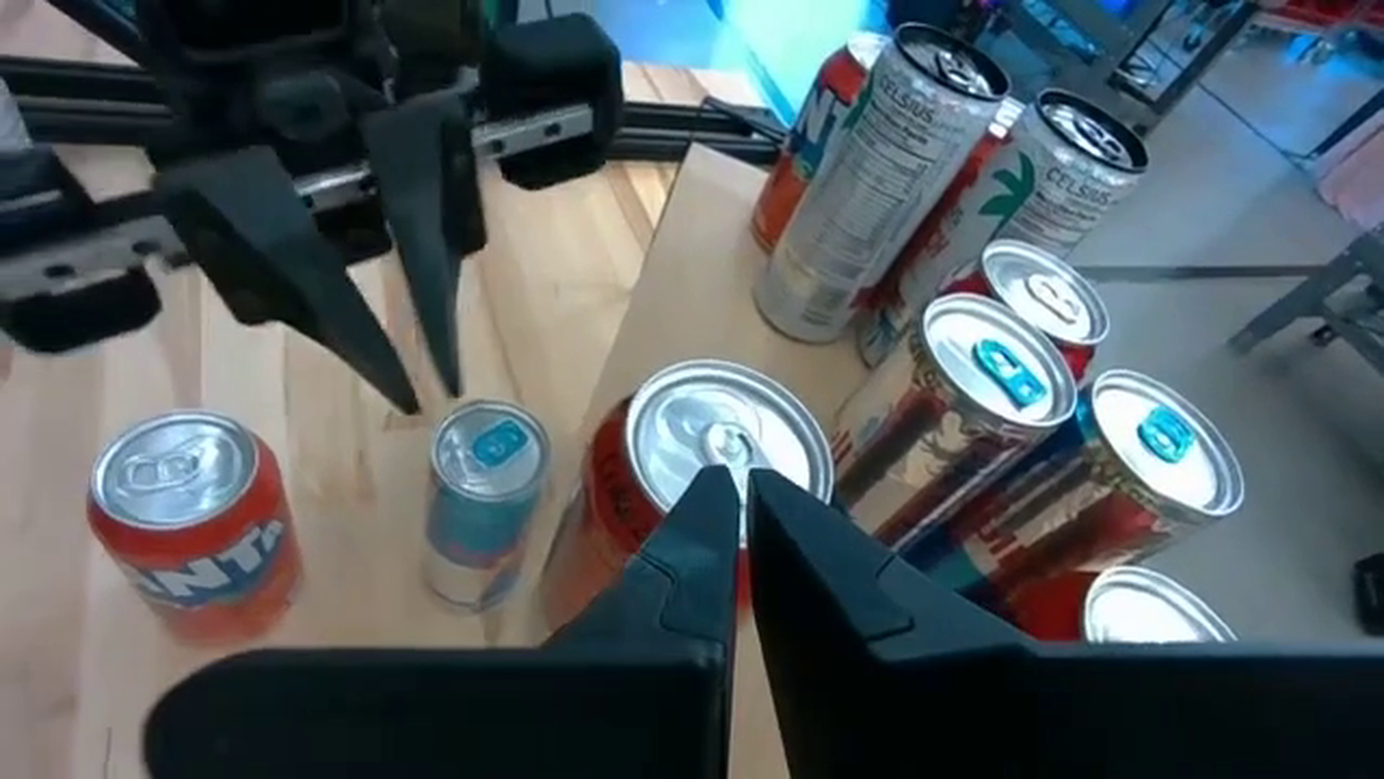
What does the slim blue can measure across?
46 mm
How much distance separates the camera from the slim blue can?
296 mm
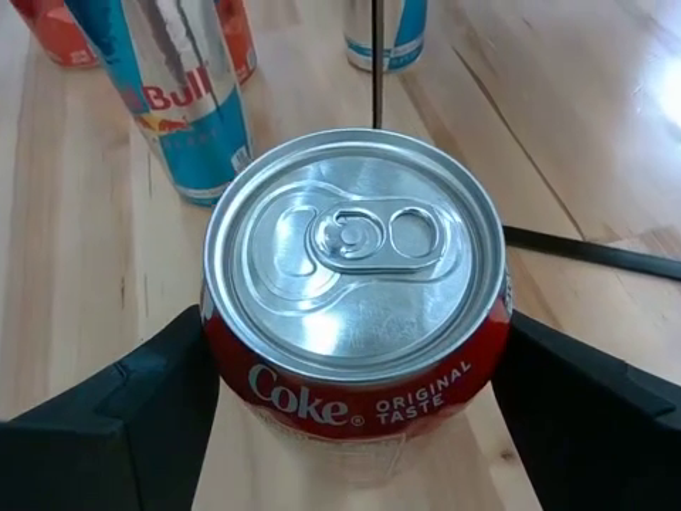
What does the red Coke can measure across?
60 mm
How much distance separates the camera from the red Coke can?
79 mm
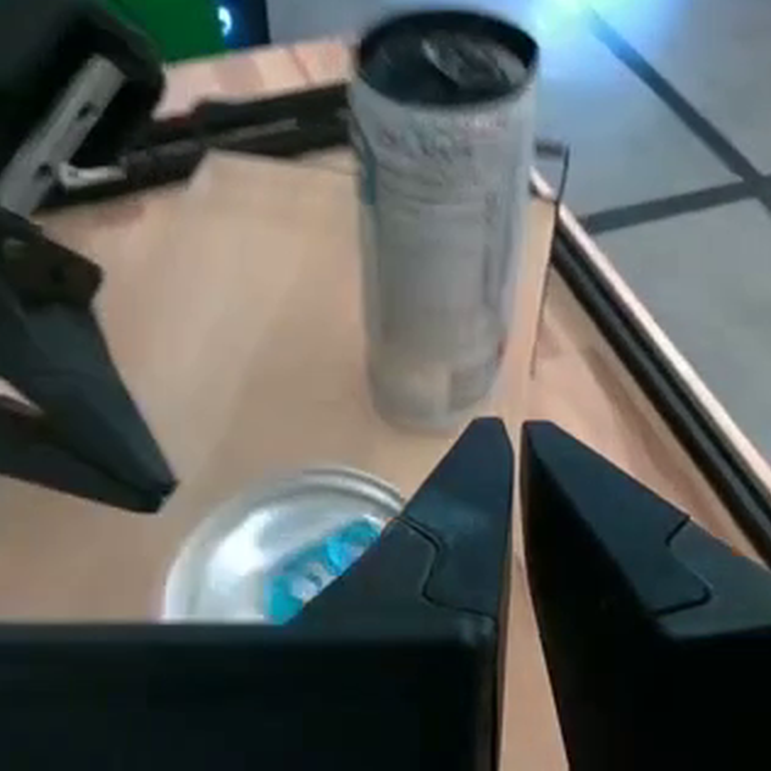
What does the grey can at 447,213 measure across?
52 mm
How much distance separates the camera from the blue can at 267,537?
149 mm
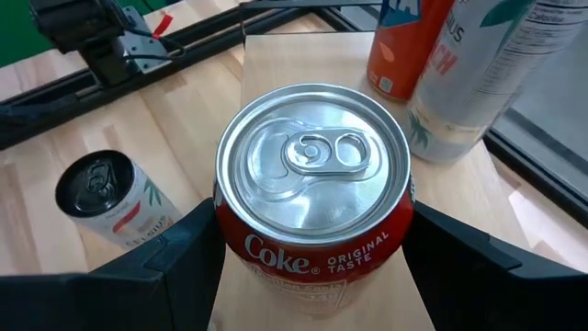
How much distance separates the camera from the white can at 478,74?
151 mm
